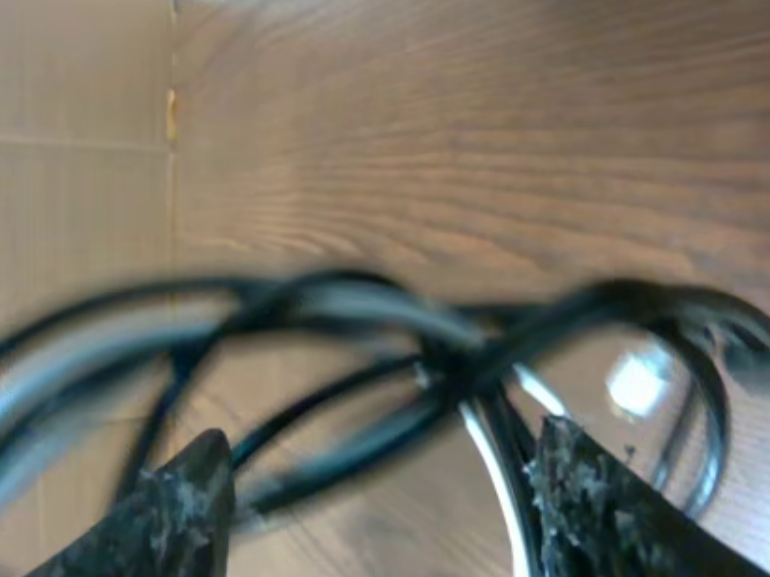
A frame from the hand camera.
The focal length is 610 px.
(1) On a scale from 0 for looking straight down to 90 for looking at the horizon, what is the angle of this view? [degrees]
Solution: 56 deg
